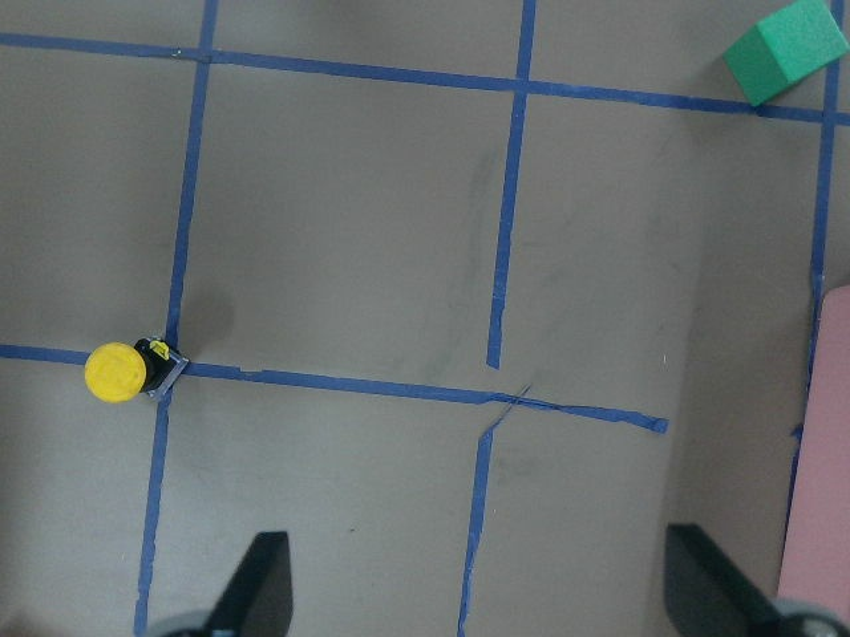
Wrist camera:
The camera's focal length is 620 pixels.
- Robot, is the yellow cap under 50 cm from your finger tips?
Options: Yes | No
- Yes
